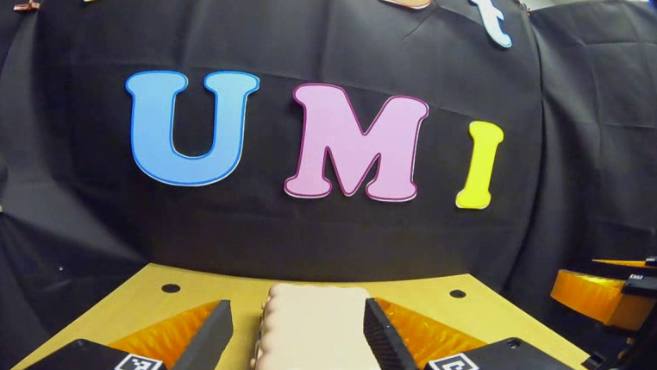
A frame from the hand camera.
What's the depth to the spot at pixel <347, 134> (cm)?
66.6

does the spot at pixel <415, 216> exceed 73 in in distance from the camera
no

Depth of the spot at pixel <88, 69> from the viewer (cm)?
46.2

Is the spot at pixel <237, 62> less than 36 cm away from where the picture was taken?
no

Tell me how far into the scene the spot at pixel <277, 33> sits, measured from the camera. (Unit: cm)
58.5

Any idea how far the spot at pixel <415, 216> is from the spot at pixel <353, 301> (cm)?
36.8

